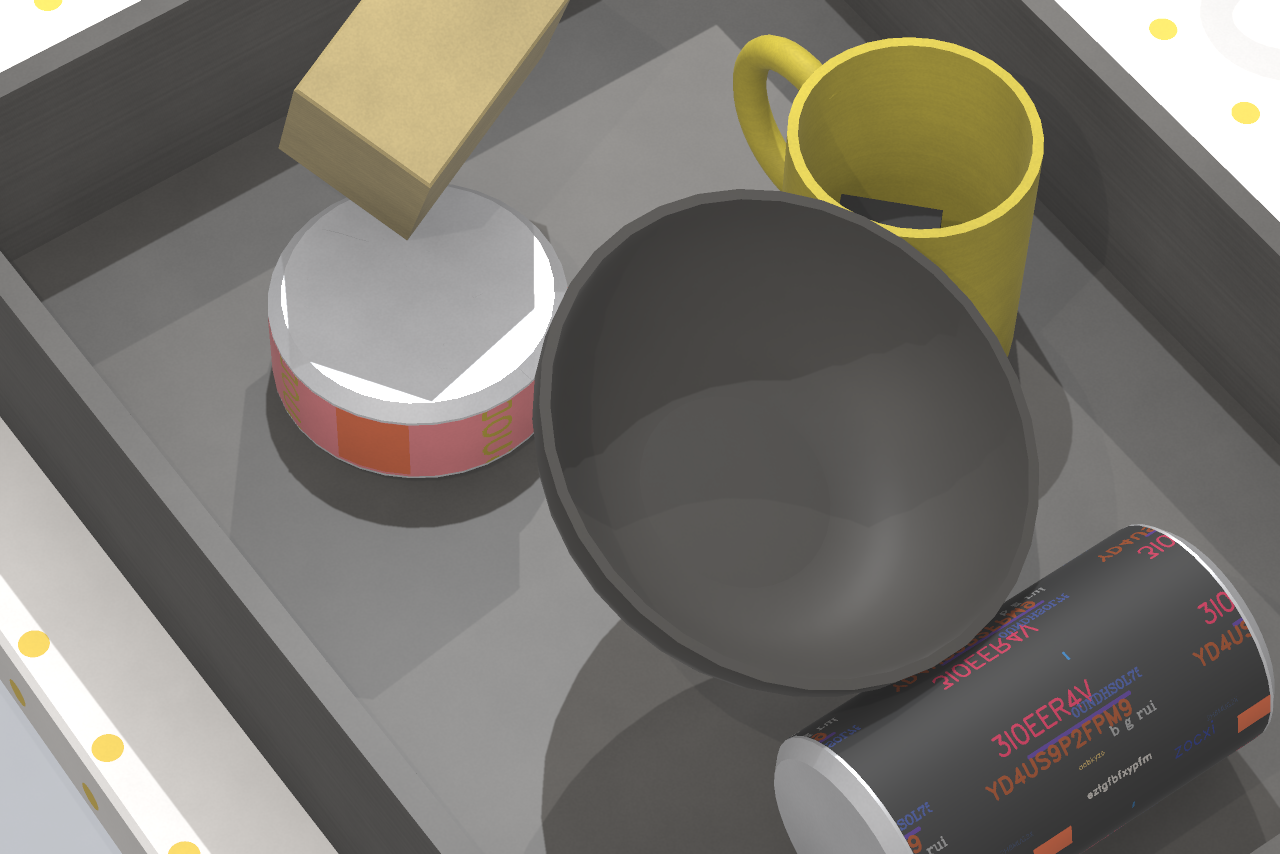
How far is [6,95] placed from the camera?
1147 mm

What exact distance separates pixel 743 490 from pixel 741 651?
5.0 cm

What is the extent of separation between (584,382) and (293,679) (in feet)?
0.366

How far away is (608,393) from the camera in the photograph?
1091mm

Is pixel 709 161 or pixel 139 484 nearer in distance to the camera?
pixel 139 484

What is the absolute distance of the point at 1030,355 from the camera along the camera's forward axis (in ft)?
3.910

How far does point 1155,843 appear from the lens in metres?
1.100

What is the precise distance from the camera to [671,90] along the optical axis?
1.245m

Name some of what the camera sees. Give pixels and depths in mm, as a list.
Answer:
- bowl (784, 444): 1109 mm

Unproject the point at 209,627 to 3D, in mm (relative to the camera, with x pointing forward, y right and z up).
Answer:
(1093, -115, -53)

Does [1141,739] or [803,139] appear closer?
[1141,739]

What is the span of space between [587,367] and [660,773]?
114 mm

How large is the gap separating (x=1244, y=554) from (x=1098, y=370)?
7.3 cm

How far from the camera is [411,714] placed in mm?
1118

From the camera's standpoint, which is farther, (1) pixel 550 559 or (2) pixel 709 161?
(2) pixel 709 161

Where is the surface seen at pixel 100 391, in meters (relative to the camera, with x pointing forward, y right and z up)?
(1.089, -0.143, 0.009)

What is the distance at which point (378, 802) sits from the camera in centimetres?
103.8

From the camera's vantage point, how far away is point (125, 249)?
120.6 cm
